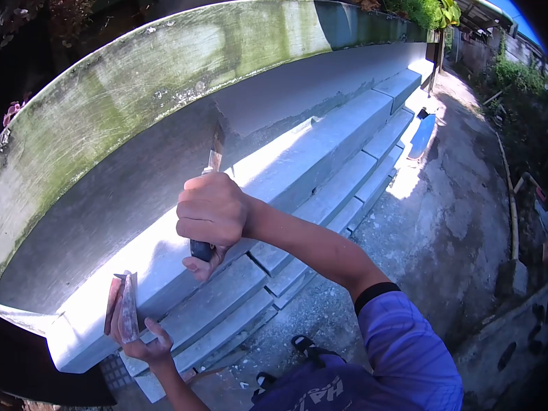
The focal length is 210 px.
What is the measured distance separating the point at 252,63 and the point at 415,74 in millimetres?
1098

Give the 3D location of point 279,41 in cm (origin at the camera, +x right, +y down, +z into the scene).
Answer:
(0.9, -16.6, 16.7)

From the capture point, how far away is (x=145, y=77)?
10.8 cm

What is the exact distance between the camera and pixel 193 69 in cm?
13.2

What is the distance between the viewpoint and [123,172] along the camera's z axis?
0.717ft

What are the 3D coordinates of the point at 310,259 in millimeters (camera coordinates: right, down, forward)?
(54, 78, 300)

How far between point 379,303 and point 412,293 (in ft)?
5.225

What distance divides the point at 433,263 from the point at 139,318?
2002mm

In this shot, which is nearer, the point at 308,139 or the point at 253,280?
the point at 308,139

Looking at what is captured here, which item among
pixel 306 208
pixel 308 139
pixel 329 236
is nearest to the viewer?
pixel 329 236

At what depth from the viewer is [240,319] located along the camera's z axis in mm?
695

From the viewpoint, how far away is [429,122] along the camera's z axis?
5.404 feet

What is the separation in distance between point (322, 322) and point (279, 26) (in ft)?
5.167

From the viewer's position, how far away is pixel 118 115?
4.33 inches

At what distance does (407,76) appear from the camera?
69.7 cm

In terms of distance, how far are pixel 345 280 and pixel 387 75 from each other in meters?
0.814

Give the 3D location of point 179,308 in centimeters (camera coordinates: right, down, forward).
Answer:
(-25.3, 28.3, 48.6)

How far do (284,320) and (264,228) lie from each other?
131.4 centimetres

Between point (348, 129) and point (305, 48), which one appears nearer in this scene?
point (305, 48)

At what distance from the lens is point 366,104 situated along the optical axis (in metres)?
0.518

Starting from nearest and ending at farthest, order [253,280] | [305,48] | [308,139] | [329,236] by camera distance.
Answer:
[305,48]
[329,236]
[308,139]
[253,280]

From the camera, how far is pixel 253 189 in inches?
14.07
